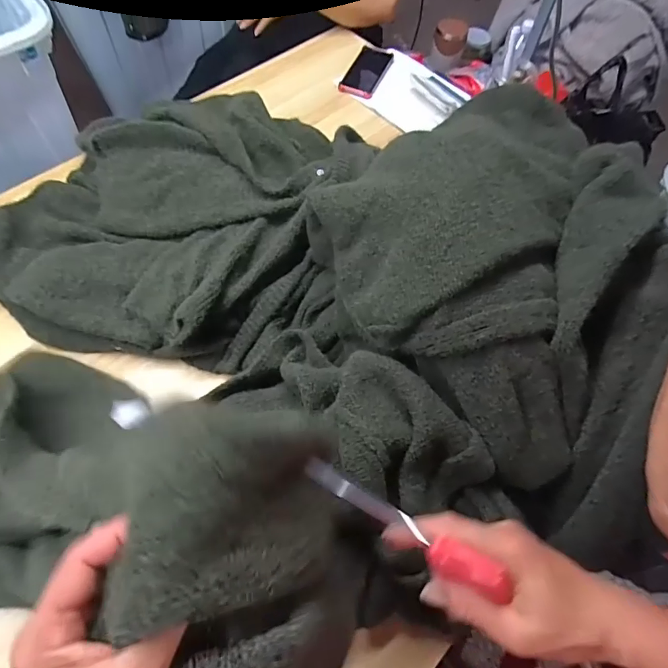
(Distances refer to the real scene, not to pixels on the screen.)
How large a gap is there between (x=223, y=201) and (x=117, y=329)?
0.26 meters

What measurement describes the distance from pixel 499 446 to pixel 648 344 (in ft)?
0.69

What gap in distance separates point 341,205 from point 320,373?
0.21m

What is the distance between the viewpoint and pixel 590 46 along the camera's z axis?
1078mm

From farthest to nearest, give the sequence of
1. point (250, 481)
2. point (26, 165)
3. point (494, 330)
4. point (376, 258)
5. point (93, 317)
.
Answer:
point (26, 165) → point (93, 317) → point (376, 258) → point (494, 330) → point (250, 481)

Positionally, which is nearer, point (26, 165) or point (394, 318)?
point (394, 318)

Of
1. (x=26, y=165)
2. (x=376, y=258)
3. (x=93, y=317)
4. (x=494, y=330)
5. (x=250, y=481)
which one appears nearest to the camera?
(x=250, y=481)

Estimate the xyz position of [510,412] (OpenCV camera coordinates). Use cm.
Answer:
(19.2, 8.5, 47.1)

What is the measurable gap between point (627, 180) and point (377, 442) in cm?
42.1

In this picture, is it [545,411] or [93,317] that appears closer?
[545,411]

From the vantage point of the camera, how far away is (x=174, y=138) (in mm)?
742

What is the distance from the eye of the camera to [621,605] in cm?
27.3

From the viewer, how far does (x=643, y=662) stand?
26.1 centimetres

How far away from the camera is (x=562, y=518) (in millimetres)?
525

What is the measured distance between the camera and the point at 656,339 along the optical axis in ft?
1.62

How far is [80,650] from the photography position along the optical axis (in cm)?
20.6

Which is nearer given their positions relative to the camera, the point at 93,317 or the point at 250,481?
the point at 250,481

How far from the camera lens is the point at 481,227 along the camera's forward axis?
1.541ft

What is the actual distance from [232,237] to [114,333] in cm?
22.2

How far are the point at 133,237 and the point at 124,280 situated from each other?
9.3cm

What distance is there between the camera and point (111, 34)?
1.32 m

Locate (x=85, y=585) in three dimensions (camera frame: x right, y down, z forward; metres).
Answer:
(-0.123, 0.124, 0.214)

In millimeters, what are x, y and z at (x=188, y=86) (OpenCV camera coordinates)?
(-391, -664, 1162)
